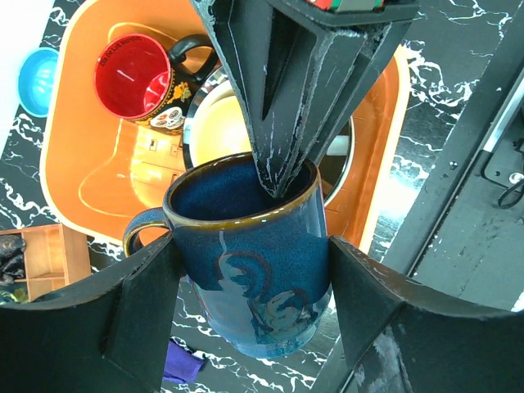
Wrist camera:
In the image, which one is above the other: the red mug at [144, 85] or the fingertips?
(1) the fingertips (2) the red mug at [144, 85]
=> (2)
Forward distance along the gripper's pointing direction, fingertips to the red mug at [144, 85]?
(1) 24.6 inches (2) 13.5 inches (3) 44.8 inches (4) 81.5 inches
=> (2)
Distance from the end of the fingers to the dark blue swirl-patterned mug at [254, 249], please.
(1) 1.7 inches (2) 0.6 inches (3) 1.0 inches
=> (1)
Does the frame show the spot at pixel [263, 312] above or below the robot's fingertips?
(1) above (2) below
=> (2)
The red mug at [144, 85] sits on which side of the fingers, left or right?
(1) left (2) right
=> (1)
